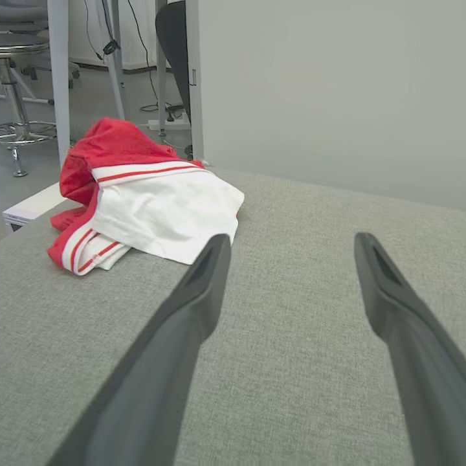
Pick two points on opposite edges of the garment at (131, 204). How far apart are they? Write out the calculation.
Actual size ≈ 18.1 cm
Endpoints: (60, 189), (236, 226)
Size in pixels = √((236 − 60)² + (226 − 189)²) = 180 px
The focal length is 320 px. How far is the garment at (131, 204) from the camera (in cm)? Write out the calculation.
Distance from the camera = focal length × actual size ÷ size in pixels = 320 × 18.1 ÷ 180 = 32.2 cm
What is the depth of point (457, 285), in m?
0.304
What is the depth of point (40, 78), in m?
2.056
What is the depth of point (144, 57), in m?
2.728
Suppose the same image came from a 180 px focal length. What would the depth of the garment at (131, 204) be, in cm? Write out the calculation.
Distance from the camera = focal length × actual size ÷ size in pixels = 180 × 18.1 ÷ 180 = 18.1 cm
